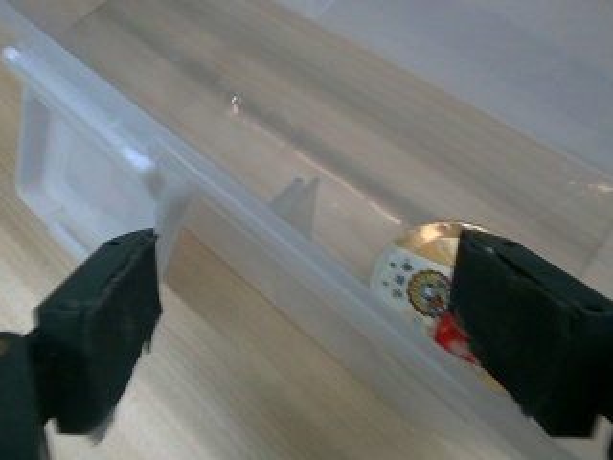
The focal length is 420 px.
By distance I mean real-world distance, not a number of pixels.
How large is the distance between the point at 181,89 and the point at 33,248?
0.11m

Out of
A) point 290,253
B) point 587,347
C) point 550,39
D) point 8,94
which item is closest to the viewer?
point 587,347

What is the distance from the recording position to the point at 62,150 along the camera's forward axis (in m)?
0.12

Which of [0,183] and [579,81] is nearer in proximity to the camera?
[0,183]

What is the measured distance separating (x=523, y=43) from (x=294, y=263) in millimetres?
188

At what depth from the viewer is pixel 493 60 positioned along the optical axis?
24.4 cm

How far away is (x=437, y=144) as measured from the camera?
0.22 metres

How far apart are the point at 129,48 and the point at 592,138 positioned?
259 millimetres

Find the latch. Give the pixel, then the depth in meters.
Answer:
(68,186), 0.129 meters

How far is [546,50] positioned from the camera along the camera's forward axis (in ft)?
0.81

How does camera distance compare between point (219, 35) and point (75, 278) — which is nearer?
point (75, 278)

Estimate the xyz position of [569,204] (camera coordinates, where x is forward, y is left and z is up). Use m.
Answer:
(0.210, -0.125, 0.012)

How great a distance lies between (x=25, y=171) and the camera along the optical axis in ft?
0.44

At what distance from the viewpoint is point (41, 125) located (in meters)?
0.13

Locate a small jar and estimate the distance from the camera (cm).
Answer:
(422, 282), 16.1 cm

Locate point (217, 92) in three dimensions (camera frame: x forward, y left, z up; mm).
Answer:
(228, 50, 76)

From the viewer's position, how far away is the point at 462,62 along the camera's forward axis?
0.798ft

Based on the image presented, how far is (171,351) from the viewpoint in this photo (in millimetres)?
173

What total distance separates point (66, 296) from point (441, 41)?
0.25m
